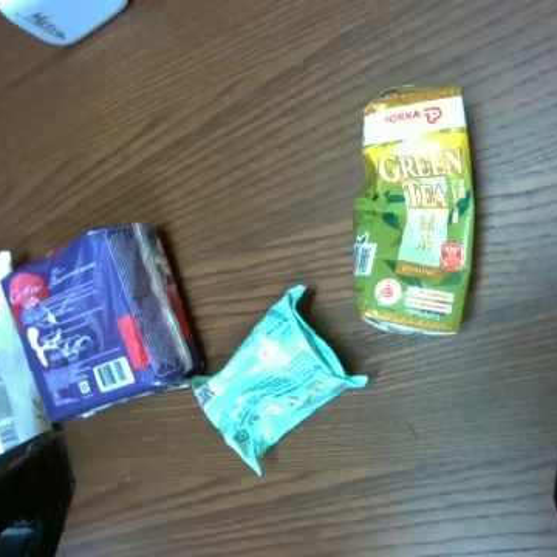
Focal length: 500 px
Prompt: Should the camera pan left to bring the purple packet at (93, 300) to the centre of the shot?
1: no
2: yes
Response: 2

Prompt: Which direction, right or left, in the camera's frame, would you tell someone to slide the purple packet at (93, 300) so it sits level with the gripper side to side?
1: left
2: right
Response: 2

